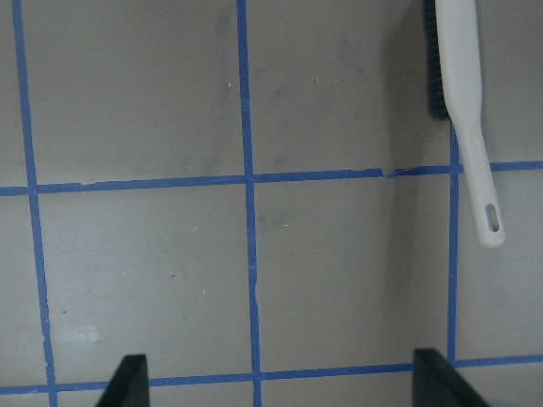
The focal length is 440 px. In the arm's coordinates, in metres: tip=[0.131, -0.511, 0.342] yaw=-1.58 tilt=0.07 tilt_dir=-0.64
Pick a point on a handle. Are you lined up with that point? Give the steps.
Handle: at (477, 168)
Going straight down, the gripper lands at: (246, 240)
Error right in the picture ≈ 0.229 m
Error up in the picture ≈ 0.074 m
Picture right, in the arm's axes = (cos(yaw), sin(yaw)) = (cos(-1.58), sin(-1.58)) = (-0.009, -1.000)
Picture up, in the arm's axes = (-sin(yaw), cos(yaw)) = (1.000, -0.009)
Move = error right × picture right + error up × picture up = 0.229 × (-0.009, -1.000) + 0.074 × (1.000, -0.009) = (0.072, -0.230) m
Target = tip + move = (0.131, -0.511) + (0.072, -0.230) = (0.203, -0.741) m
Length of the move = √(0.072² + (-0.230)²) = 0.241 m
Lined up (within 0.02 m)? 0.241 ≥ 0.02, so no
